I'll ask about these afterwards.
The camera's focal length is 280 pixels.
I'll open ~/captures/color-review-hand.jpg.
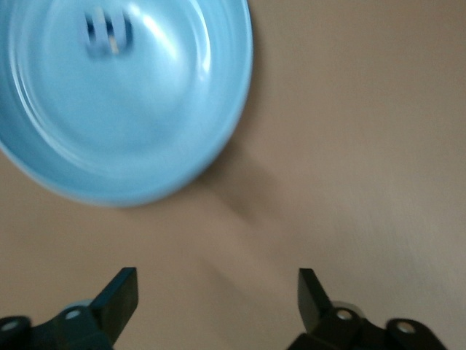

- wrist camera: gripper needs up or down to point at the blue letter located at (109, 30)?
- up
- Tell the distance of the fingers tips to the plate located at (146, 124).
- approximately 12 cm
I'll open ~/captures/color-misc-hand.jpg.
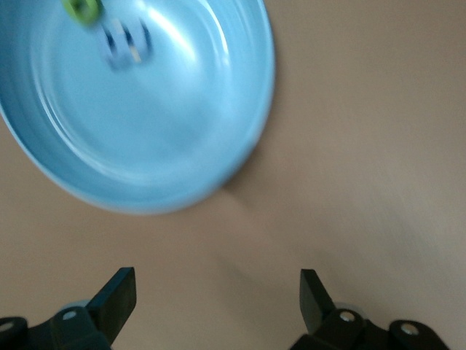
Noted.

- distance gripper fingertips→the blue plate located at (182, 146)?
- approximately 10 cm
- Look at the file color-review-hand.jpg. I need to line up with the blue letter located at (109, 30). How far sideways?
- 8 cm left
